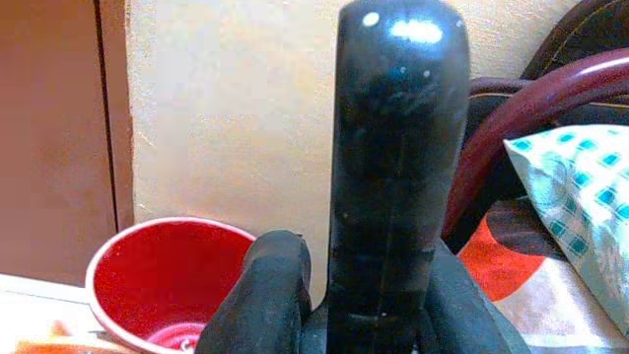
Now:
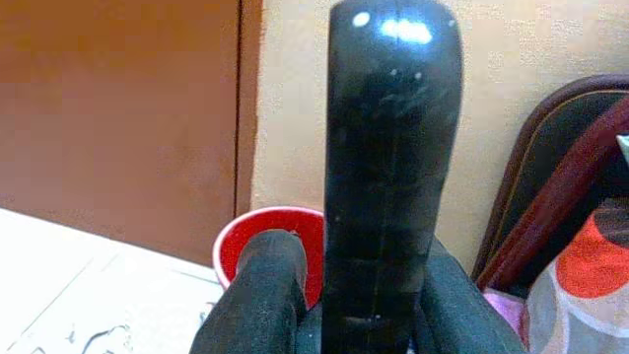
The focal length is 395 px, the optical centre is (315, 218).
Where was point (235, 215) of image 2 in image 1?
[117, 227]
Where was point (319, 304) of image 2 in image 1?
on the gripper
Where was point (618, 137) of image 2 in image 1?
[504, 141]
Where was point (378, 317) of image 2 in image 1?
on the gripper
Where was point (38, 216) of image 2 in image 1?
out of view
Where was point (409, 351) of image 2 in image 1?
on the gripper
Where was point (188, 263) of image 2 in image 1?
[64, 286]
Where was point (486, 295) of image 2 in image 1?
hidden
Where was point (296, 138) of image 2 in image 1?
[180, 140]
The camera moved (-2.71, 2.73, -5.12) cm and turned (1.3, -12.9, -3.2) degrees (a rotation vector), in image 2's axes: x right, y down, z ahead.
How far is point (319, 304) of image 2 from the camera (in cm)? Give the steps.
Match in image 1: it moves with the camera, so can't triangulate
Depth by eye: about 7.3 cm
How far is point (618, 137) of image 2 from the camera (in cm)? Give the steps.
Match in image 1: (504, 141)
Lens distortion: small
With the camera's turn undone = (504, 141) rotated by (-1.3, 12.9, 3.2) degrees = (632, 154)
Parallax in y = 154 - 137 = 17 px
Pixels from centre = 154 - 218 = -64 px
Depth = (focal length * move down - pixels from centre * move ahead) / parallax = (395 * 2.73 - (-64) * (-5.12)) / 17 = (1078.35 - 327.68) / 17 = 750.67 / 17 = 44.2 cm
